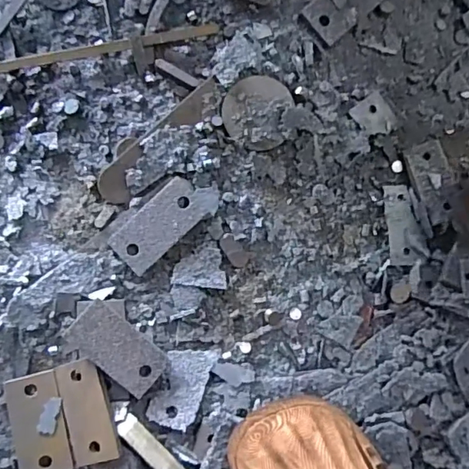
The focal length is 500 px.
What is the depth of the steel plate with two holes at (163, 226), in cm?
50.9
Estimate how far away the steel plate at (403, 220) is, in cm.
53.6
